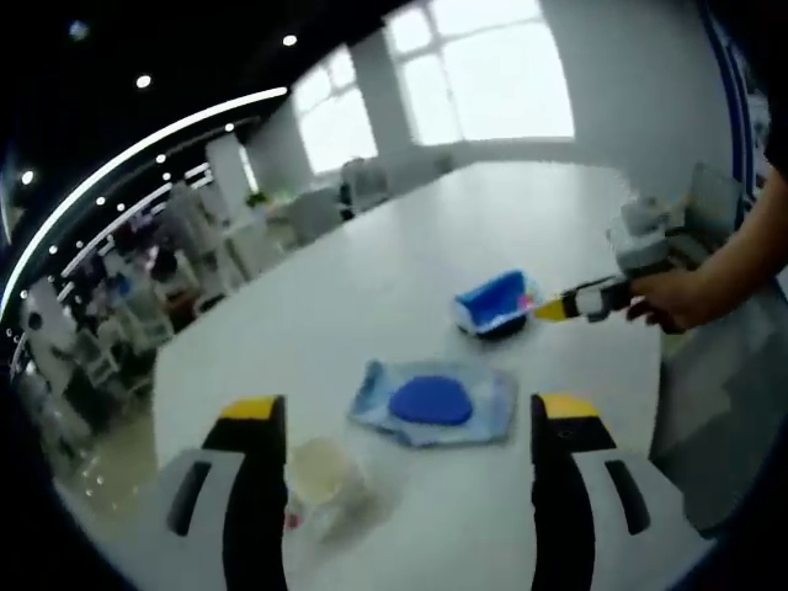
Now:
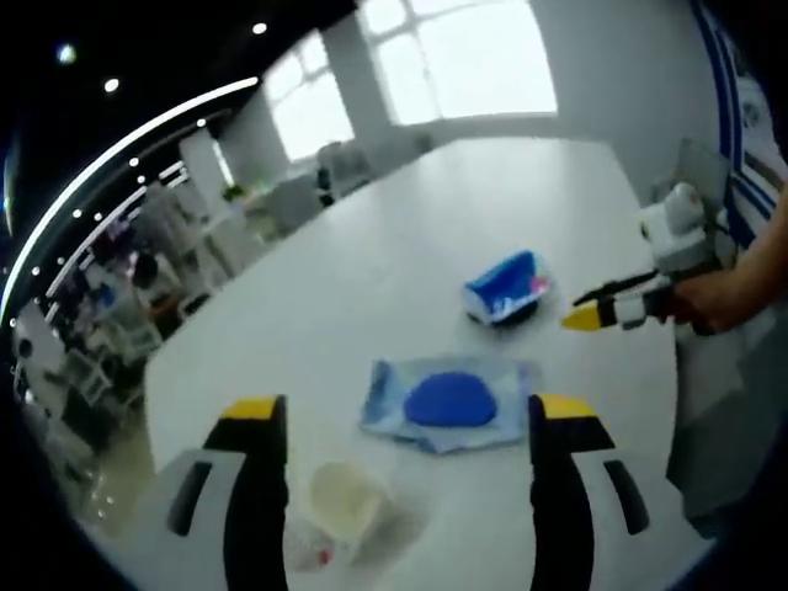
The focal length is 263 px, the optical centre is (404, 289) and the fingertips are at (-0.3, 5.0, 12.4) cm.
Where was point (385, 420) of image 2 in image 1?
[371, 412]
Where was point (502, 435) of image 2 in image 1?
[474, 434]
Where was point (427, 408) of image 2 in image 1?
[410, 405]
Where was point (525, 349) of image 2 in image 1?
[508, 359]
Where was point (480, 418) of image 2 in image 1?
[456, 417]
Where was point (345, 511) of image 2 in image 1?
[323, 483]
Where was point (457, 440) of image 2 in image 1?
[431, 435]
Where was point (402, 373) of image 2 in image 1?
[391, 373]
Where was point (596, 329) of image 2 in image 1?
[562, 320]
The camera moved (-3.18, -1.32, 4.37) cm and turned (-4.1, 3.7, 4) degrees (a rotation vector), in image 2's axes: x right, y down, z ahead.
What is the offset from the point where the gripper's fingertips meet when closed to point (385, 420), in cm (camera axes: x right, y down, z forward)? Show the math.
Match in image 1: (371, 412)
Lens distortion: small
Without the rotation = (371, 412) rotated by (4.1, -3.7, -4) degrees = (363, 393)
Shift in y = 393 − 420 = -27 px
Pixels from centre = 393 − 289 = 104 px
Depth = (focal length × move down − pixels from centre × move ahead) / shift = (263 × (-1.32) − 104 × 4.37) / (-27) = (-347.16 − 454.48) / (-27) = -801.64 / (-27) = 29.7 cm
Right of the camera ≈ -2.4 cm
Down from the camera ≈ 16.2 cm
Offset = (right, down, depth) − fingertips = (-2.4, 16.2, 29.7) − (-0.3, 5.0, 12.4) = (-2.1, 11.2, 17.3) cm
Between the fingers? no
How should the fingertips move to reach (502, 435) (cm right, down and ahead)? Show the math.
Match in image 1: (474, 434)
Lens distortion: too large to triangulate
Estimated depth ≈ 23.9 cm
Right of the camera ≈ 10.7 cm
Down from the camera ≈ 15.8 cm
Offset = (right, down, depth) − fingertips = (10.7, 15.8, 23.9) − (-0.3, 5.0, 12.4) = (11.0, 10.8, 11.5) cm
Between the fingers? no
